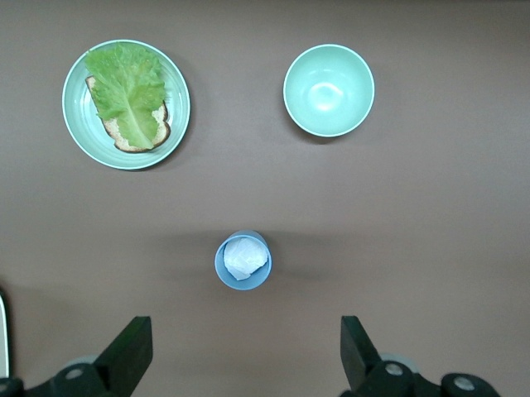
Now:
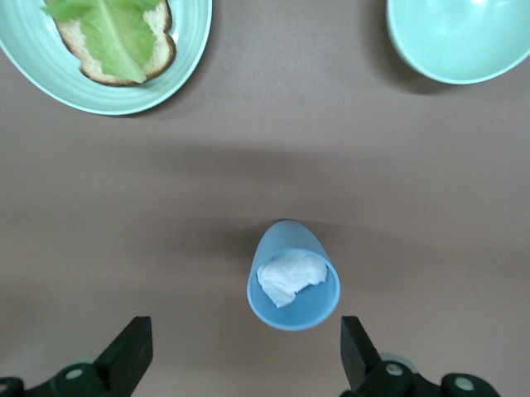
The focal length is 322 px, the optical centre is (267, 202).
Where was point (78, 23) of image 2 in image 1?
[115, 120]
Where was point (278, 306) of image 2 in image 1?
[238, 279]
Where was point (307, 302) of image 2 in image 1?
[257, 276]
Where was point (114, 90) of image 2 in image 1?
[134, 155]
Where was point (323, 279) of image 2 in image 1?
[266, 261]
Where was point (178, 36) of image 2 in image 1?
[171, 122]
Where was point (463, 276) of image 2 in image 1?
[372, 262]
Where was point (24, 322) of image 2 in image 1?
[64, 320]
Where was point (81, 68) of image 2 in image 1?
[115, 144]
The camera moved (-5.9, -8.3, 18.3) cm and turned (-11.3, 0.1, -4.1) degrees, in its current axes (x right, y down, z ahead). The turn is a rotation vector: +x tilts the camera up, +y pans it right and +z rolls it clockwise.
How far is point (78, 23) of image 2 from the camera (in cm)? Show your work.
Same point in image 1: (115, 120)
Lens distortion: small
Corrected for the turn = (115, 120) rotated by (11.3, -0.1, 4.1) degrees = (112, 36)
Disparity in x = 112 − 78 = 34 px
Pixels from centre = 112 − 267 = -155 px
Depth = (focal length × move right − pixels from centre × move ahead) ÷ disparity = (322 × (-5.9) − (-155) × 18.3) ÷ 34 = (-1899.8 − (-2836.5)) ÷ 34 = 936.7 ÷ 34 = 27.6 cm
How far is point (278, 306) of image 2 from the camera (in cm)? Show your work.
Same point in image 1: (238, 279)
Lens distortion: small
Corrected for the turn = (238, 279) rotated by (11.3, -0.1, 4.1) degrees = (235, 212)
Disparity in y = 212 − 306 = -94 px
Pixels from centre = 212 − 202 = 10 px
Depth = (focal length × move down − pixels from centre × move ahead) ÷ disparity = (322 × (-8.3) − 10 × 18.3) ÷ (-94) = (-2672.6 − 183) ÷ (-94) = -2855.6 ÷ (-94) = 30.4 cm
